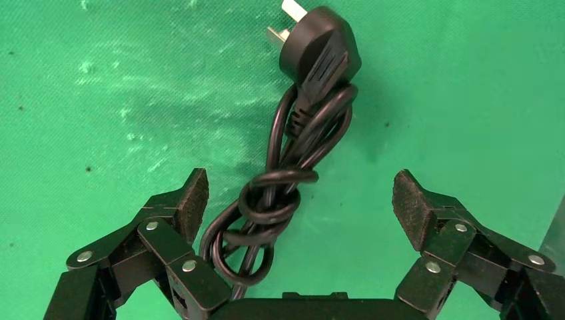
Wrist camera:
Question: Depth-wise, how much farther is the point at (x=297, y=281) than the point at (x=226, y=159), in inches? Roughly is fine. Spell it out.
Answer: Two inches.

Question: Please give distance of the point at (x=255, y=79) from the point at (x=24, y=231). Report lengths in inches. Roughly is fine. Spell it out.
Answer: Seven inches.

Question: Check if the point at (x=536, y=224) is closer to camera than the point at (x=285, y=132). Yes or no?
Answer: No.

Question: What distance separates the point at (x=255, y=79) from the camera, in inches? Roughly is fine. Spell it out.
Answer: Six inches.

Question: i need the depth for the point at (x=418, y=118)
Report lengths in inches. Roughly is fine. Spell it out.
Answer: Seven inches.

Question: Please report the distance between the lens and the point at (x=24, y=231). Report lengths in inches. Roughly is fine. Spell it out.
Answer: Seven inches.

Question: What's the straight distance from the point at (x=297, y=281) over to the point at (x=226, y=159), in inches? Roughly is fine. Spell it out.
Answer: Five inches.

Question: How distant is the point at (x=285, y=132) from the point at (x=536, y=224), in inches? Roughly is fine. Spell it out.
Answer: Eight inches.

